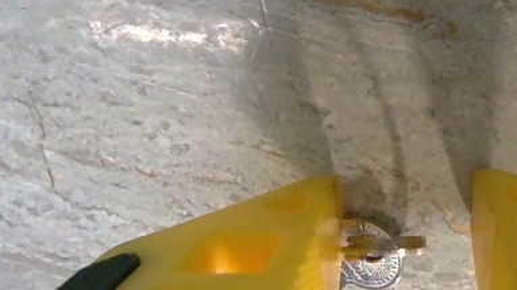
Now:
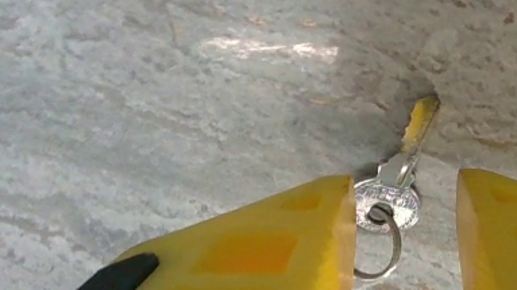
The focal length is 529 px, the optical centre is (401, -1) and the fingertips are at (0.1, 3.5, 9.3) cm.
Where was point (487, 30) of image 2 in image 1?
[394, 196]
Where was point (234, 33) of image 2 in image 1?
[123, 182]
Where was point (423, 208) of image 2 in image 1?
out of view
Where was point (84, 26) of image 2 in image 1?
out of view
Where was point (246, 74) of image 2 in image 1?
[136, 221]
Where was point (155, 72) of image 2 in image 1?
[28, 215]
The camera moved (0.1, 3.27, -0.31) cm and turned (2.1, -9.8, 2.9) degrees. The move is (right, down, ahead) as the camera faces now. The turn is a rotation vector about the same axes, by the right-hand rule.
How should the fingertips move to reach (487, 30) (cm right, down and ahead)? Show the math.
Match in image 1: (394, 196)
Lens distortion: small
Corrected for the turn = (394, 196) rotated by (-2.1, 9.8, -2.9) degrees = (497, 219)
Parallax in y = 219 − 30 = 189 px
Pixels from centre = 219 − (-1) = 220 px
Depth = (focal length × move down − pixels from centre × move ahead) ÷ parallax = (529 × 3.27 − 220 × (-0.31)) ÷ 189 = (1729.83 − (-68.2)) ÷ 189 = 1798.03 ÷ 189 = 9.5 cm
Right of the camera = (x − centre x) × depth ÷ focal length = (487 − 401) × 9.5 ÷ 529 = 1.5 cm
Down from the camera = (y − centre y) × depth ÷ focal length = (30 − (-1)) × 9.5 ÷ 529 = 0.6 cm
Offset = (right, down, depth) − fingertips = (1.5, 0.6, 9.5) − (0.1, 3.5, 9.3) = (1.4, -2.9, 0.2) cm
Between the fingers? no
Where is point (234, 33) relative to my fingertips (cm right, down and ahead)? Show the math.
Match in image 1: (123, 182)
Lens distortion: small
Corrected for the turn = (123, 182) rotated by (-2.1, 9.8, -2.9) degrees = (236, 201)
Parallax in y = 201 − 33 = 168 px
Pixels from centre = 201 − (-1) = 202 px
Depth = (focal length × move down − pixels from centre × move ahead) ÷ parallax = (529 × 3.27 − 202 × (-0.31)) ÷ 168 = (1729.83 − (-62.62)) ÷ 168 = 1792.45 ÷ 168 = 10.7 cm
Right of the camera = (x − centre x) × depth ÷ focal length = (234 − 401) × 10.7 ÷ 529 = -3.4 cm
Down from the camera = (y − centre y) × depth ÷ focal length = (33 − (-1)) × 10.7 ÷ 529 = 0.7 cm
Offset = (right, down, depth) − fingertips = (-3.4, 0.7, 10.7) − (0.1, 3.5, 9.3) = (-3.5, -2.8, 1.4) cm
Between the fingers? no
